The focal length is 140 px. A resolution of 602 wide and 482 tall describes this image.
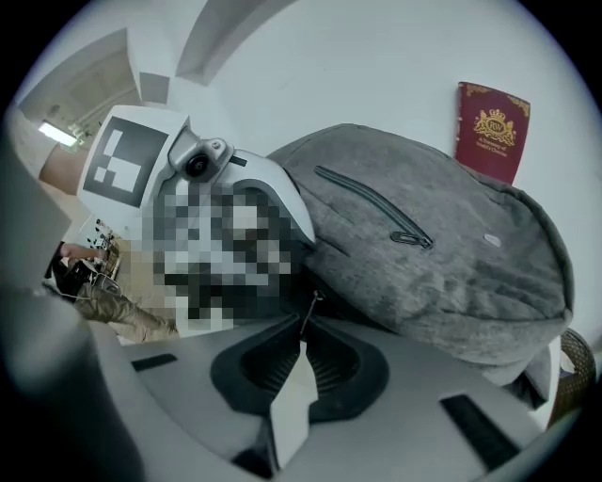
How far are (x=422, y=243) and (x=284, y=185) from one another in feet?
0.455

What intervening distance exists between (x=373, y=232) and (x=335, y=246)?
0.042 metres

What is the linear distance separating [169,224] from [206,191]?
39mm

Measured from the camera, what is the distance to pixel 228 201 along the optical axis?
4.26 inches

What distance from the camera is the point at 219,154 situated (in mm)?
89

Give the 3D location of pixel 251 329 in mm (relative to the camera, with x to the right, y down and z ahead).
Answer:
(-29, 50, 72)

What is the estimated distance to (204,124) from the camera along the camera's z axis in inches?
25.14

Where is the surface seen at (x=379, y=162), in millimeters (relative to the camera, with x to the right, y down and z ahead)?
(96, -101, 150)

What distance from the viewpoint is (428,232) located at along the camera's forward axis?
111mm

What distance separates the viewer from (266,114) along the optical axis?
0.487 m

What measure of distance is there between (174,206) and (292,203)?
0.310 ft

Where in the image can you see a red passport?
(493, 127)

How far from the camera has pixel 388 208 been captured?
12.9 cm

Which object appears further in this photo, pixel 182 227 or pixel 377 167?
pixel 377 167

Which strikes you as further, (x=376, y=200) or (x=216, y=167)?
(x=376, y=200)

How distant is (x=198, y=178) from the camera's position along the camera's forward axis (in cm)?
8.5

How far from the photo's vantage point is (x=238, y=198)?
11.2 centimetres

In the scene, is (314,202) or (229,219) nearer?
(229,219)
